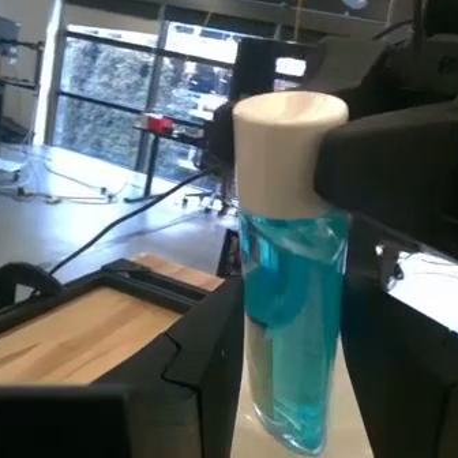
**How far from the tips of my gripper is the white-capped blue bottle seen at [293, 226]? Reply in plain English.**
Measured at the fingertips, my distance to the white-capped blue bottle seen at [293, 226] is 25 millimeters.

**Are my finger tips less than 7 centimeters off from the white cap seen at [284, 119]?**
yep

